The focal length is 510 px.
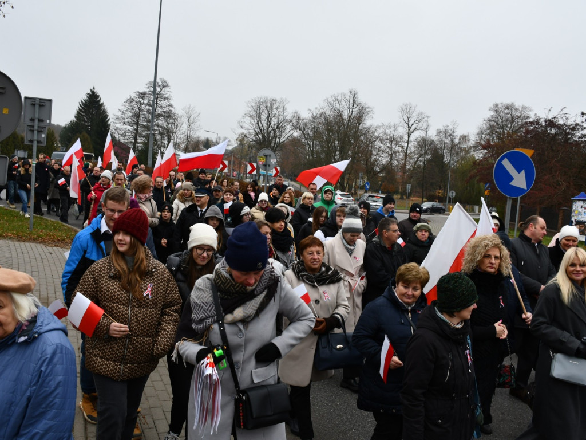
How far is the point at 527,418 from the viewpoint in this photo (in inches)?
206

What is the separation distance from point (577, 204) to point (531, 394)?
44.0ft

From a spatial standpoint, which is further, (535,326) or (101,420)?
(535,326)

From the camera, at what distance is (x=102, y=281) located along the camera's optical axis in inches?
130

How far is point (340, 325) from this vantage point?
4344 mm

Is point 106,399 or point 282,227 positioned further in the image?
point 282,227

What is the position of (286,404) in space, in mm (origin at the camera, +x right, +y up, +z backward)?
(-38, -1061, -2916)

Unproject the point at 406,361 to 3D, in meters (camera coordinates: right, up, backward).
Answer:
(0.71, -0.88, -3.17)

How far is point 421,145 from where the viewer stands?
67.8 meters

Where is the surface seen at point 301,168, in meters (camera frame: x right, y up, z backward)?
(1.12, 6.49, -64.06)

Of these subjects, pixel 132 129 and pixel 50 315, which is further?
pixel 132 129

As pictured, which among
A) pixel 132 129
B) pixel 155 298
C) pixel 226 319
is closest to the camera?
pixel 226 319

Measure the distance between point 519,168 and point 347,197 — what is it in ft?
111

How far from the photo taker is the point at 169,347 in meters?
3.41

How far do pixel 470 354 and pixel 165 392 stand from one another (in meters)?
3.15

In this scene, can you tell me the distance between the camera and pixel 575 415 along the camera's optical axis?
3.93 metres

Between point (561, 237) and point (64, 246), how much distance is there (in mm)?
10763

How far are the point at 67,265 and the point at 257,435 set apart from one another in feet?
6.53

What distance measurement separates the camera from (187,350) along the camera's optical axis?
9.54 feet

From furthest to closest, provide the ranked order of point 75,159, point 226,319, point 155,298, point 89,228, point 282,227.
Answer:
point 75,159
point 282,227
point 89,228
point 155,298
point 226,319

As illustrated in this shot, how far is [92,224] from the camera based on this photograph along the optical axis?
4.04 meters

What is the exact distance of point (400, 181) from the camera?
2771 inches

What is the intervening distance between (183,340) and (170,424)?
1.42 meters
